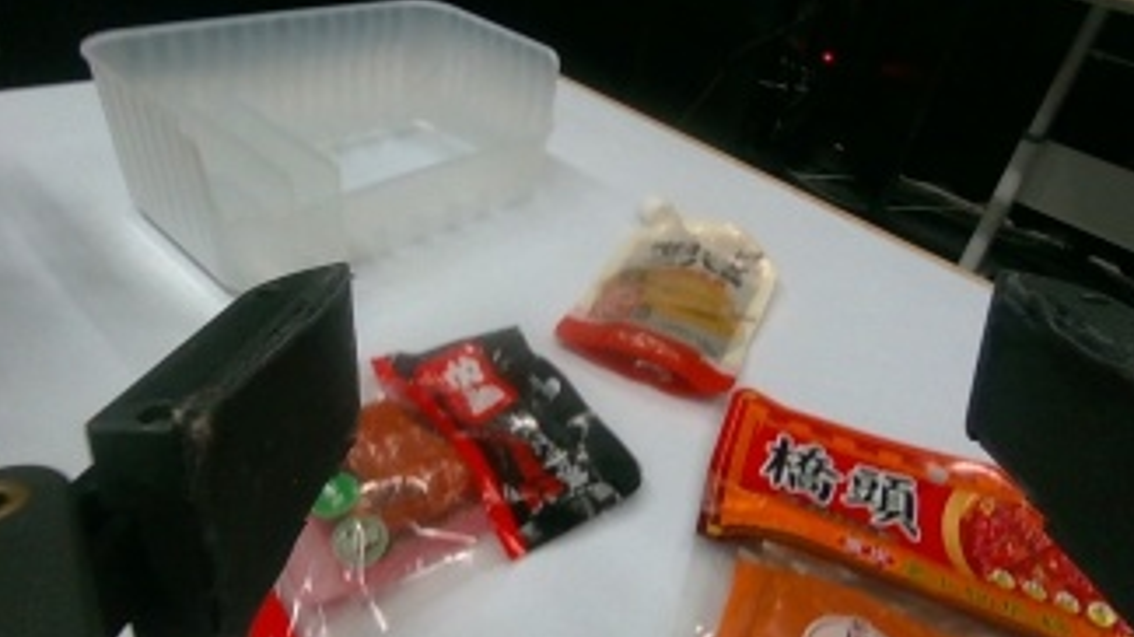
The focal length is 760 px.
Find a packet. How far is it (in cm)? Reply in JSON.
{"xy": [663, 320], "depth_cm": 38.2}
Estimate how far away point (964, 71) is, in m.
1.931
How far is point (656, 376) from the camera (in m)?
0.363
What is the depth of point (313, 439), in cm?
7.4
